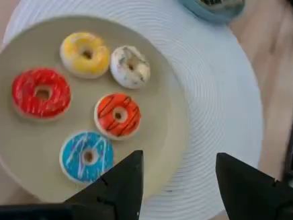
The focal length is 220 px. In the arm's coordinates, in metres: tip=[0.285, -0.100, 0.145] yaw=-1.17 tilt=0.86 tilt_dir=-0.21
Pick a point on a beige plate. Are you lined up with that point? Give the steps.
Beige plate: pixel (20, 155)
Where the gripper would land if lowered straight down: (96, 179)
Offset right in the image ≈ -0.070 m
Offset up in the image ≈ 0.015 m
Image right, in the arm's axes = (cos(yaw), sin(yaw)) = (cos(-1.17), sin(-1.17)) = (0.390, -0.921)
Image up, in the arm's axes = (-sin(yaw), cos(yaw)) = (0.921, 0.390)
Move = offset right × image right + offset up × image up = -0.070 × (0.390, -0.921) + 0.015 × (0.921, 0.390) = (-0.013, 0.070) m
Goal = tip + move = (0.285, -0.100) + (-0.013, 0.070) = (0.272, -0.030) m
Length of the move = √((-0.013)² + 0.070²) = 0.071 m
Lined up (within 0.02 m)? 0.071 ≥ 0.02, so no
